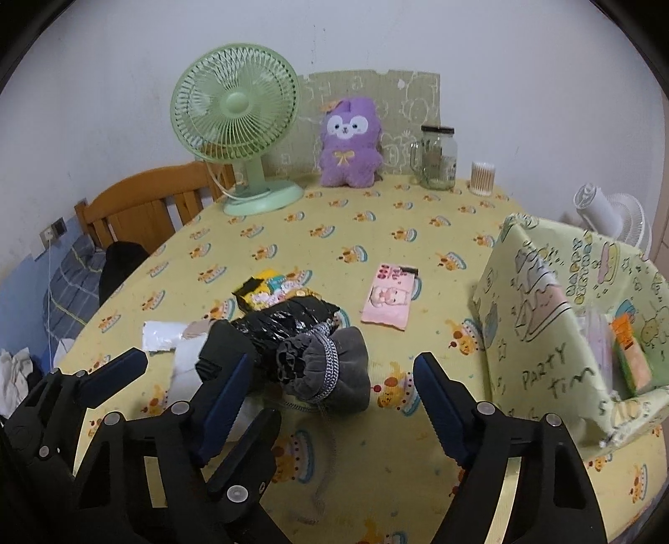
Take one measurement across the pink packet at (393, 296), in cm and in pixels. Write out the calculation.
Actual size: about 3.9 cm
Edge pixels: (369, 291), (410, 300)
Size in the image = sqrt((410 - 369)^2 + (300 - 291)^2) = 42 px
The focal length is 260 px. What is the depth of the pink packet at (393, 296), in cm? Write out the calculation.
Distance = focal length * actual size / size in the image = 260 * 3.9 / 42 = 24.1 cm
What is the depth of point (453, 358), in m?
0.181
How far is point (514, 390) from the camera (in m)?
0.108
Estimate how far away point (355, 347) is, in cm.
16.0
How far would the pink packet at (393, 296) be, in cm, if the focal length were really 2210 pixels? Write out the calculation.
Distance = focal length * actual size / size in the image = 2210 * 3.9 / 42 = 205.2 cm
